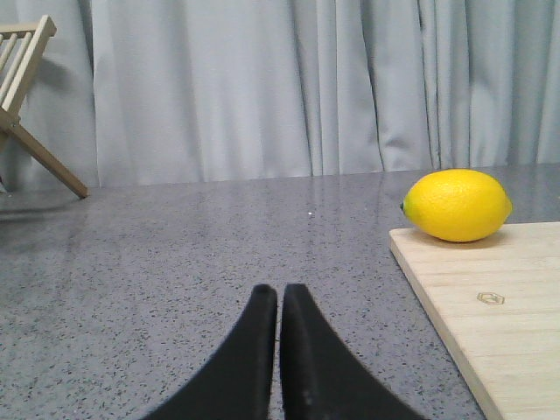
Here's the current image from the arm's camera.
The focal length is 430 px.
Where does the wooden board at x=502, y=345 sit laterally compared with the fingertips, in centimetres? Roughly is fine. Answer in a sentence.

Lining my fingers up with the wooden board at x=502, y=345 takes a sideways move of 13 centimetres right.

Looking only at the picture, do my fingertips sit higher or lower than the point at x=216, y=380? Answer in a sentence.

The fingertips are higher in the picture.

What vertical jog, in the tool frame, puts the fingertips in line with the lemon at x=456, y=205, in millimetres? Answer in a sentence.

The gripper's vertical error to the lemon at x=456, y=205, expressed in its own frame, is 66 millimetres down.

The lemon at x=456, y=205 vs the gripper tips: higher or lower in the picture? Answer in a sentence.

The lemon at x=456, y=205 is higher in the picture.

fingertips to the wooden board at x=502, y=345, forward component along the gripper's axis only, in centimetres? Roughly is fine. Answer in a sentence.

Looking down the gripper's axis, the fingertips are behind the wooden board at x=502, y=345 by 11 centimetres.

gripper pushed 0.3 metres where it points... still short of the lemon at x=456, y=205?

No.

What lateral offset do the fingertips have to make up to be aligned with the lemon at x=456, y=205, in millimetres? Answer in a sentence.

The side-to-side move that centers the gripper on the lemon at x=456, y=205 is 152 millimetres right.

